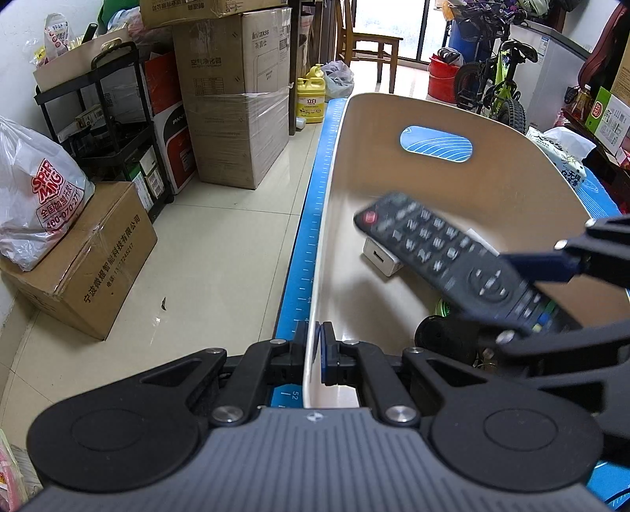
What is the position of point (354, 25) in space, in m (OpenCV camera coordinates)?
(0.384, -2.279, 2.234)

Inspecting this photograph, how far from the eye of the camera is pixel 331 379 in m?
0.093

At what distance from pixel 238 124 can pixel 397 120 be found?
71.7 cm

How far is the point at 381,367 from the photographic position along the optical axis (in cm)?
8.0

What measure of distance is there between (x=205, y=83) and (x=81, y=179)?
0.458 m

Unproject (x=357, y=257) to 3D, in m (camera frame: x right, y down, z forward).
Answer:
(0.038, 0.002, 0.259)

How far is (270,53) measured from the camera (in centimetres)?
77.4

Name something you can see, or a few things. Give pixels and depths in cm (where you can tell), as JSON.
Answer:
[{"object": "plastic bag", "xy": [35, 189]}, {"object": "black shelf", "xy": [102, 118]}, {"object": "white charger", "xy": [380, 258], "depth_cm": 24.3}, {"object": "beige bin", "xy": [513, 165], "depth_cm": 24.4}, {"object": "black key fob", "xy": [438, 337], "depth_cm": 17.7}]

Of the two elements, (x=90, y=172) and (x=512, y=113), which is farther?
(x=90, y=172)

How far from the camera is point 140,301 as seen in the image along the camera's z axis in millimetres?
718

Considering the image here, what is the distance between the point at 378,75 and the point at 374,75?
0.522 feet

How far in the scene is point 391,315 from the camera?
0.224 metres

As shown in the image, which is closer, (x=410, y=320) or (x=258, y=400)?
(x=258, y=400)

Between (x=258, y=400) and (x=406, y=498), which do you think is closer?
(x=406, y=498)

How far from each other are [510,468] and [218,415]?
6.2cm

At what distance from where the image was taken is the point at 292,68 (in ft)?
3.401

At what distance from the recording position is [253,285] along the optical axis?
78.0 cm

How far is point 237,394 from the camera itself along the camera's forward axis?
6.4cm
